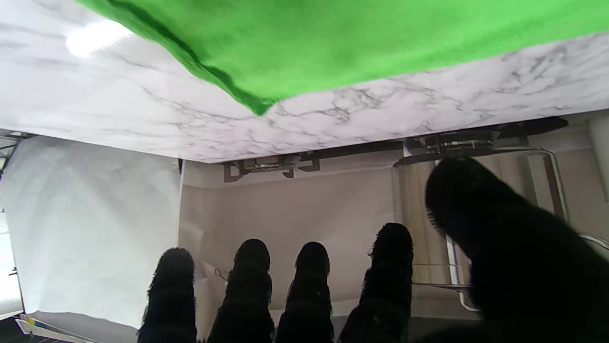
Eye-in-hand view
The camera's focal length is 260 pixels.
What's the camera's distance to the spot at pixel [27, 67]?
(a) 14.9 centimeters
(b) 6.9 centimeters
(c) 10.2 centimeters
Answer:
(a)
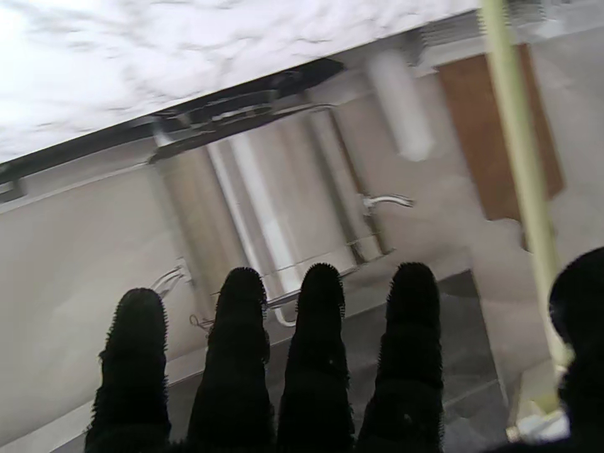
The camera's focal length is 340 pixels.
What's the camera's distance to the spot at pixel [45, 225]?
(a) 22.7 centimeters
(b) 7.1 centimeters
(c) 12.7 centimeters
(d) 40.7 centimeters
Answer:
(d)
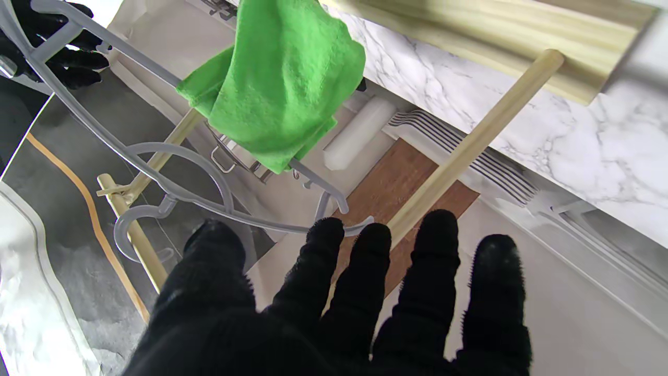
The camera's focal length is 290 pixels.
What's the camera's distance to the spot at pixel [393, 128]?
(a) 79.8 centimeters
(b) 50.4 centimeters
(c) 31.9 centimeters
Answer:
(b)
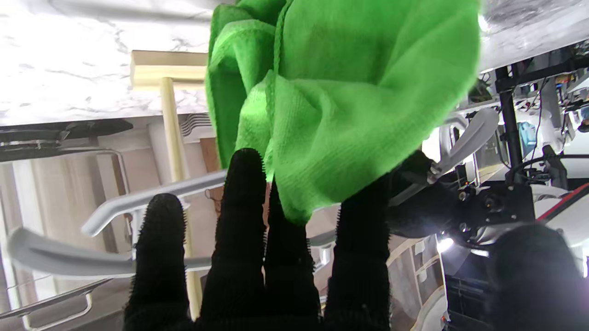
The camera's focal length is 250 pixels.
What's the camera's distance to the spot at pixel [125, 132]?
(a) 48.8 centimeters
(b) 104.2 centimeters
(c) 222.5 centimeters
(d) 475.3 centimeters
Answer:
(a)
